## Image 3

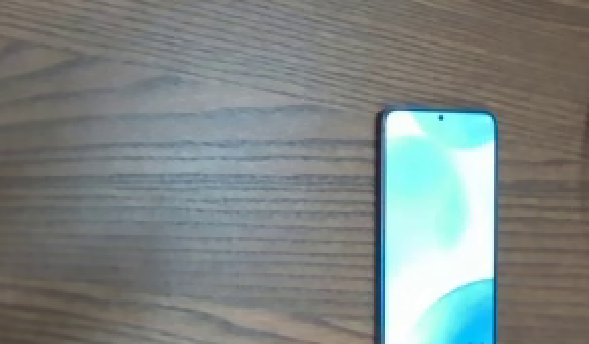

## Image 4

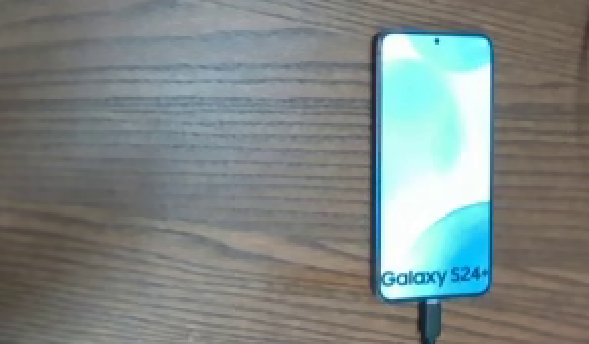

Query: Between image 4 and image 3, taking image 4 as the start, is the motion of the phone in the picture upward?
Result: no
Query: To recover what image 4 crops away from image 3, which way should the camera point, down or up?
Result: up
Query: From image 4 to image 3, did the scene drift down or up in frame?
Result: down
